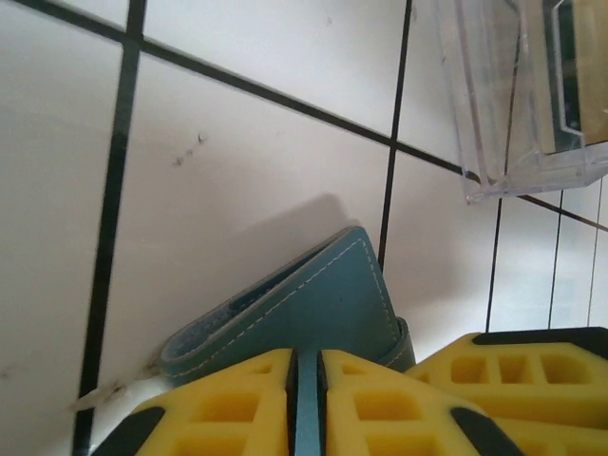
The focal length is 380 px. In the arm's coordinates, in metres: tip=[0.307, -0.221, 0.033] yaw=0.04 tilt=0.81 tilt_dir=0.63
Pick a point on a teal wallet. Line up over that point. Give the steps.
Teal wallet: at (326, 299)
Spot straight below the gripper: (250, 340)
Error right in the picture ≈ 0.015 m
Error up in the picture ≈ 0.013 m
Picture right, in the arm's axes = (cos(yaw), sin(yaw)) = (cos(0.04), sin(0.04)) = (0.999, 0.040)
Picture up, in the arm's axes = (-sin(yaw), cos(yaw)) = (-0.040, 0.999)
Move = error right × picture right + error up × picture up = 0.015 × (0.999, 0.040) + 0.013 × (-0.040, 0.999) = (0.014, 0.014) m
Target = tip + move = (0.307, -0.221) + (0.014, 0.014) = (0.321, -0.207) m
Distance to move = √(0.014² + 0.014²) = 0.01980 m
Lined up already (within 0.02 m)? 0.01980 < 0.02, so yes
